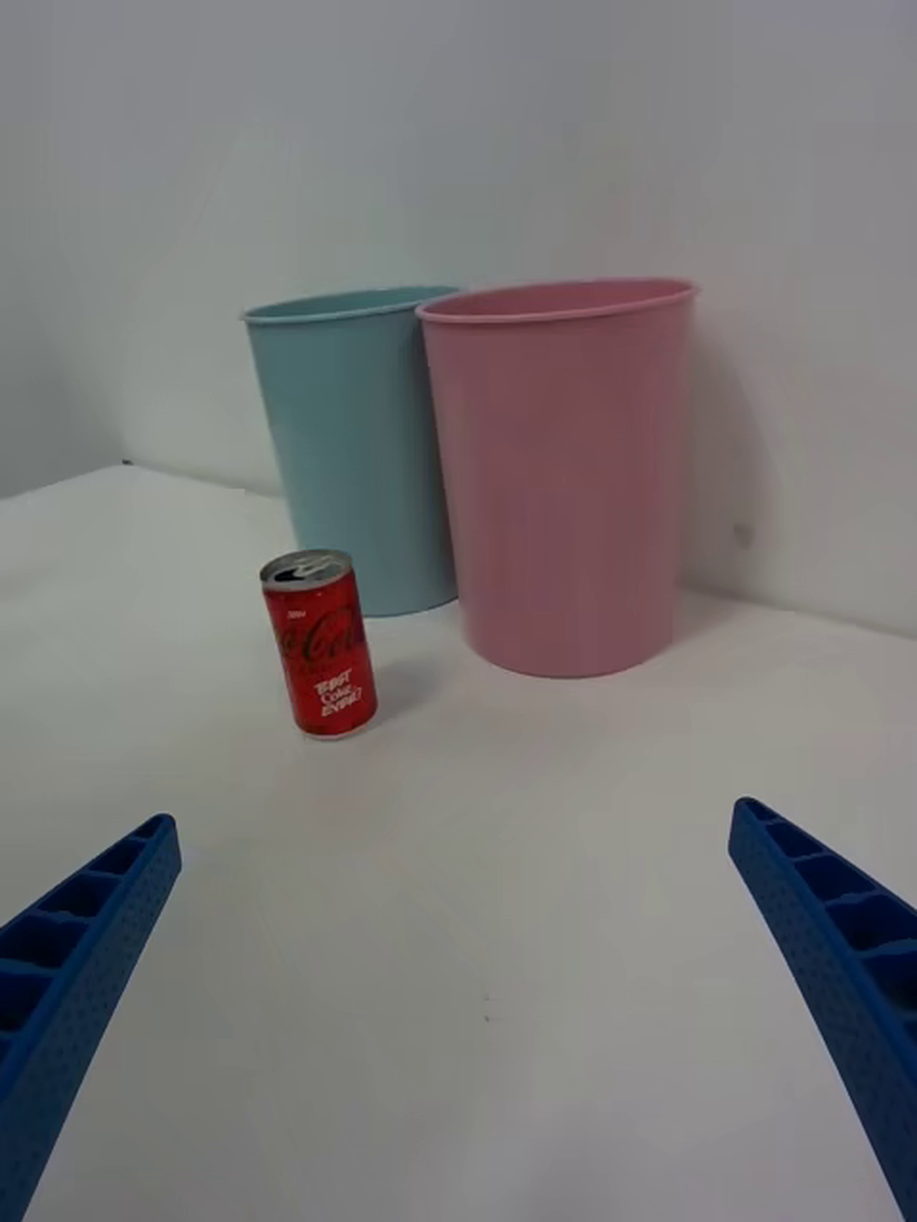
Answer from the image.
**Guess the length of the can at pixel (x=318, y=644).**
10.9 centimeters.

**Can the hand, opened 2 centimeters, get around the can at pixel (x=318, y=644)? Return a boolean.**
False

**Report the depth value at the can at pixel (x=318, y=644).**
41.4 centimeters.

